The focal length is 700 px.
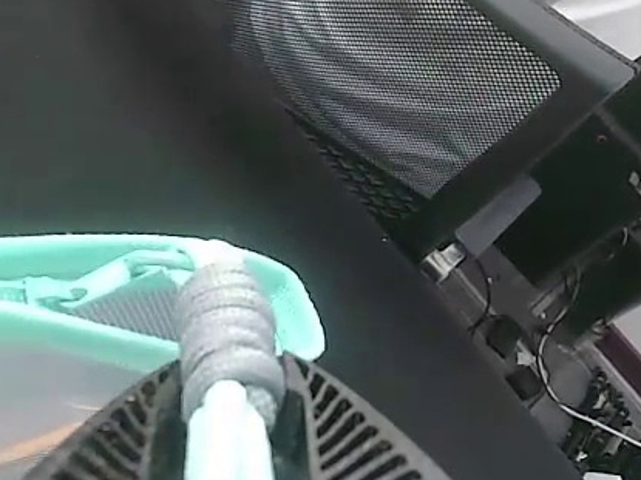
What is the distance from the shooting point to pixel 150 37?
1.755 ft

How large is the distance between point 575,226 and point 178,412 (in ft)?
4.446

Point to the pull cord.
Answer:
(221, 312)

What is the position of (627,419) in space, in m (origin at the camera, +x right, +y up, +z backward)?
(0.572, -0.335, -1.336)

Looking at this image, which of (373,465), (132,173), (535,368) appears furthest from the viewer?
(535,368)

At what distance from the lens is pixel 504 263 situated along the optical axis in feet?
4.861

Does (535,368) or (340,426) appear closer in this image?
(340,426)

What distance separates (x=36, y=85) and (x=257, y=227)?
0.171m

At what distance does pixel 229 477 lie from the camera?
9.6cm

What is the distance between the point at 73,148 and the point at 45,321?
32.8 centimetres

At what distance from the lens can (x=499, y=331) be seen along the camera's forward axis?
1333 millimetres

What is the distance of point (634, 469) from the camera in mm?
1202

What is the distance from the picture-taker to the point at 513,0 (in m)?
0.473

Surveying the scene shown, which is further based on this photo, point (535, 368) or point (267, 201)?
point (535, 368)

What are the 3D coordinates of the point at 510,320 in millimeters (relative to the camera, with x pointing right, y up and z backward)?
(365, -155, -1370)

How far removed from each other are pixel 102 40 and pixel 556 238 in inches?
43.04

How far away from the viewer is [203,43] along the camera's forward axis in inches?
22.06

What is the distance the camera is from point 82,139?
1.470 feet
